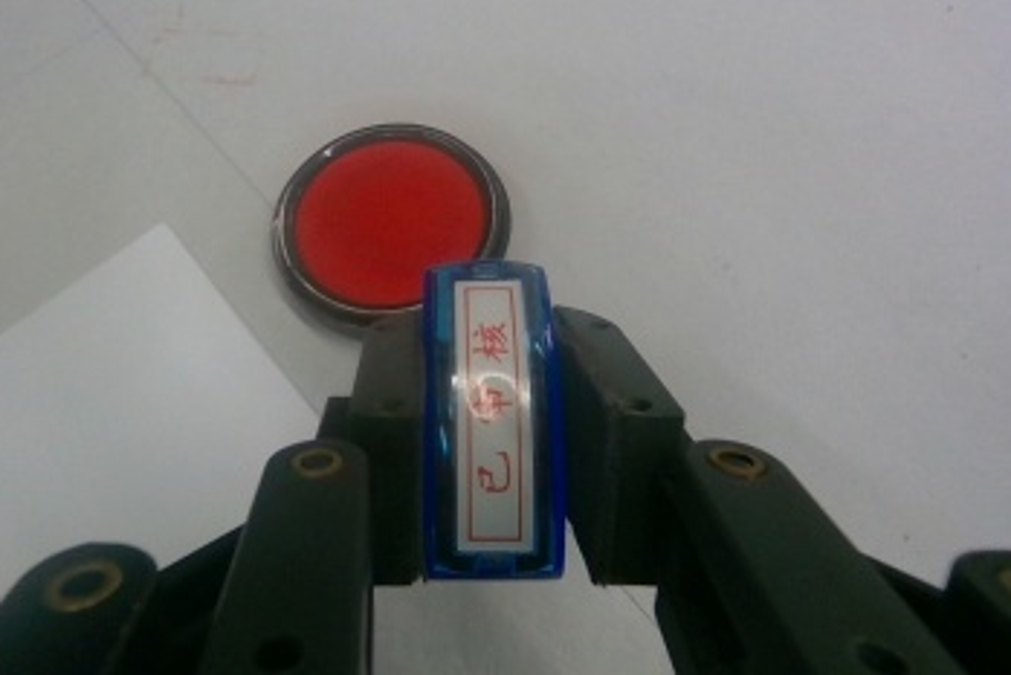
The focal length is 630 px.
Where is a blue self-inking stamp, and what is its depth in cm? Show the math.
Location: (493, 435)
Endpoints: (493, 262), (493, 577)
Size in pixels = 577 − 262 = 315 px
Physical size ≈ 4.4 cm
Depth = focal length × physical size / size in pixels = 630 × 4.4 / 315 = 8.8 cm
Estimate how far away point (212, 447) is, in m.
0.172
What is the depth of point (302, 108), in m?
0.216
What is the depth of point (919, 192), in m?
0.188
